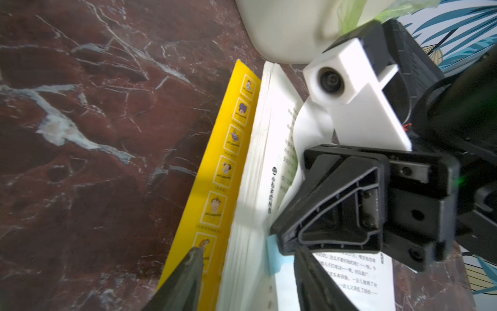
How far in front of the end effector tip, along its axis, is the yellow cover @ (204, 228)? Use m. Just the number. 0.023
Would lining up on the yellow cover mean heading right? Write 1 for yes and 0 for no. 0
